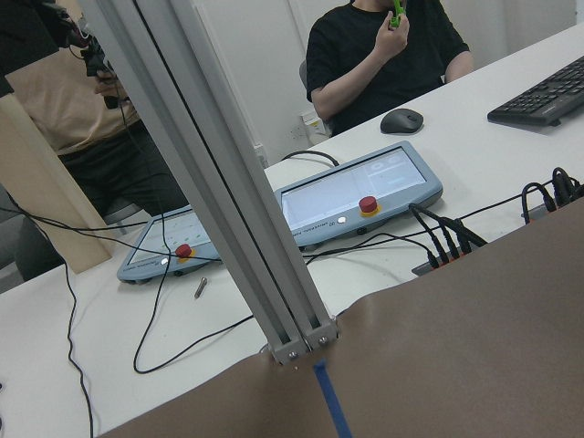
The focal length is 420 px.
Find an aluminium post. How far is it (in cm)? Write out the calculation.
Location: (238, 183)
Edges: (180, 184), (253, 145)
Apparent size = √((253 − 180)² + (184 − 145)²) = 83 px
Physical size ≈ 6.2 cm
Depth = focal length × physical size ÷ apparent size = 420 × 6.2 ÷ 83 = 31.4 cm
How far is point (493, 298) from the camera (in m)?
0.39
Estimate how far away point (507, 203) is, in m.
0.65
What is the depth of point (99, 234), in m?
0.99
